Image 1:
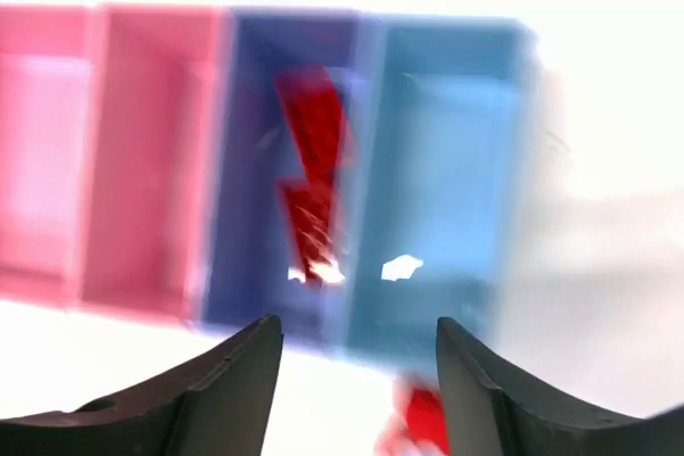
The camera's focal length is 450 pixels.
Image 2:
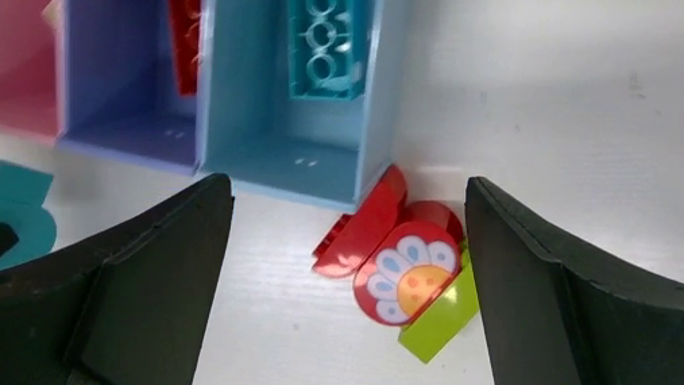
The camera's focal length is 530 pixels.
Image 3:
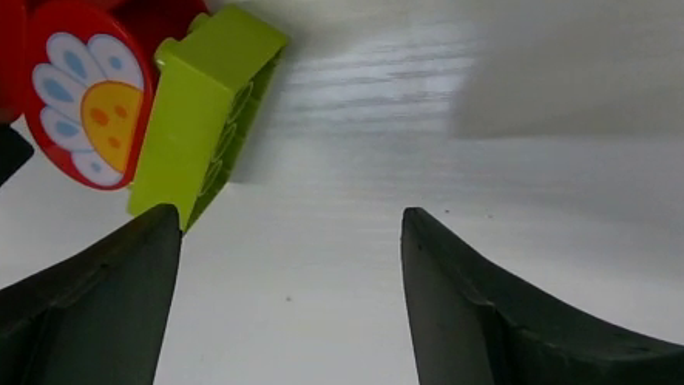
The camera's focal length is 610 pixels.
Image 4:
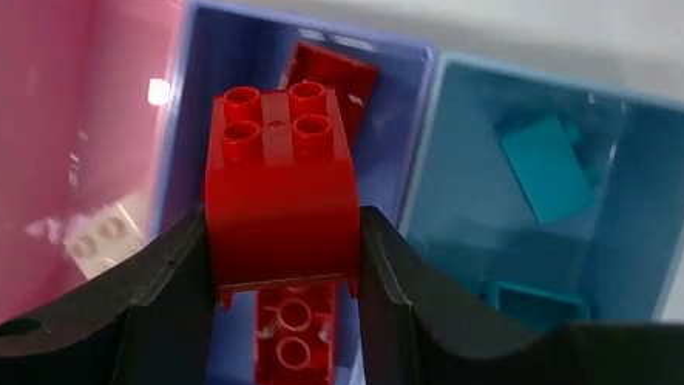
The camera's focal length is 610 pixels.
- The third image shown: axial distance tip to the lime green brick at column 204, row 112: 2 centimeters
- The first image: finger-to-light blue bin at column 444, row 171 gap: 16 centimeters
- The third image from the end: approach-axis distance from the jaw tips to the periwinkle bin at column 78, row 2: 11 centimeters
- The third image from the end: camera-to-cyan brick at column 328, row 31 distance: 26 centimeters
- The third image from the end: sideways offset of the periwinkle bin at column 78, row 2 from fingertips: 13 centimeters left
